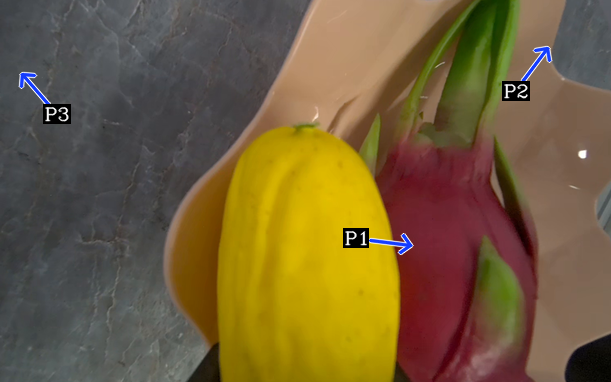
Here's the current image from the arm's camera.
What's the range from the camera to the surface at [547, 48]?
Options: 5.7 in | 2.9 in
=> 5.7 in
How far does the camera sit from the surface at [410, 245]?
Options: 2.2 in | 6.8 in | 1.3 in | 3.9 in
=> 3.9 in
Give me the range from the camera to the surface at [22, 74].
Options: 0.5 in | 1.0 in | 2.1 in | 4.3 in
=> 4.3 in
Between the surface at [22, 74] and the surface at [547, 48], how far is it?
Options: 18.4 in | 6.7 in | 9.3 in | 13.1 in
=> 9.3 in
